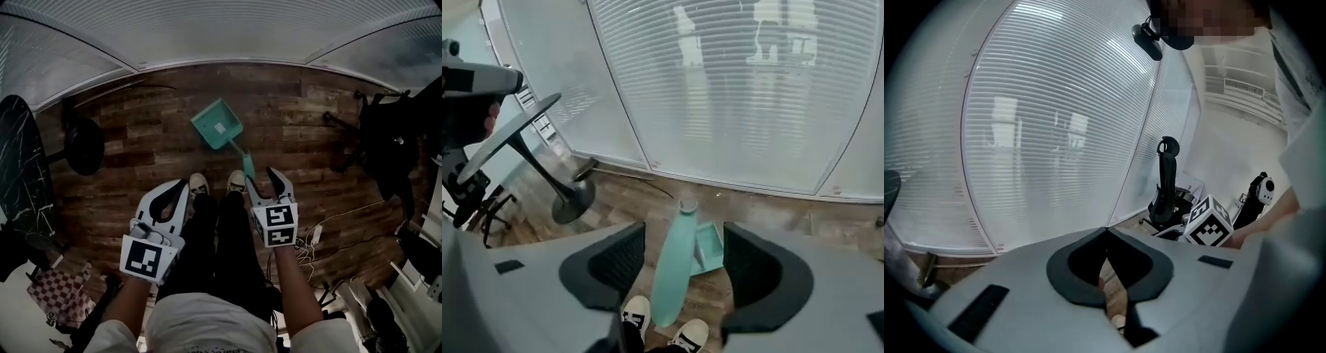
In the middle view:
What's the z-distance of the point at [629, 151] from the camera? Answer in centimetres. The depth is 112.9 centimetres.
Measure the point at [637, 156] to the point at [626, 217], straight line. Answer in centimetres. 45.5 centimetres or so.
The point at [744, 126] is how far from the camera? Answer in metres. 0.567 metres from the camera.
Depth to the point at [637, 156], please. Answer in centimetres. Estimated at 113.4 centimetres.
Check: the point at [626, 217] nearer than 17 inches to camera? No
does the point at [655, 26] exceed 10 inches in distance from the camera Yes
